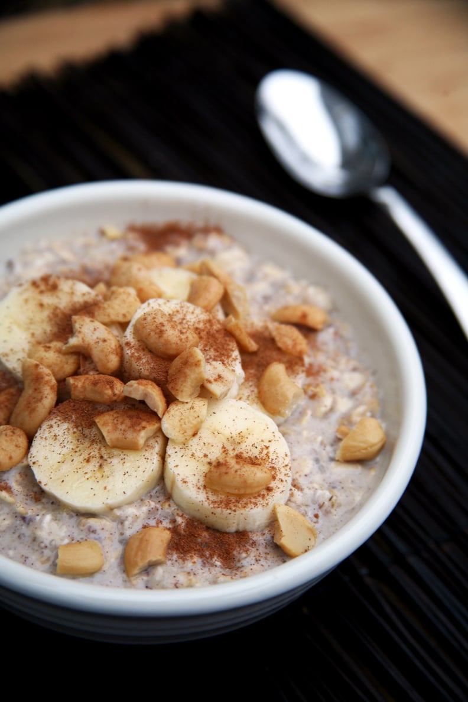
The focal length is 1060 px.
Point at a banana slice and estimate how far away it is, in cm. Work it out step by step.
Location: (90, 460)
Edges: (33, 439), (155, 484)
Size in pixels = √((155 − 33)² + (484 − 439)²) = 130 px
Actual size ≈ 2.9 cm
Depth = focal length × actual size ÷ size in pixels = 1060 × 2.9 ÷ 130 = 23.6 cm
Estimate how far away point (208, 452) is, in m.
0.238
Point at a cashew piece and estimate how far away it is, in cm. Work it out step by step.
Location: (34, 397)
Edges: (27, 435), (41, 364)
Size in pixels = √((41 − 27)² + (435 − 364)²) = 72 px
Actual size ≈ 1.6 cm
Depth = focal length × actual size ÷ size in pixels = 1060 × 1.6 ÷ 72 = 23.6 cm
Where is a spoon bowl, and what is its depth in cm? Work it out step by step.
Location: (321, 135)
Edges: (262, 81), (375, 186)
Size in pixels = √((375 − 262)² + (186 − 81)²) = 154 px
Actual size ≈ 5.3 cm
Depth = focal length × actual size ÷ size in pixels = 1060 × 5.3 ÷ 154 = 36.5 cm
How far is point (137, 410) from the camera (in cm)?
24.0
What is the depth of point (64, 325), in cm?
26.1
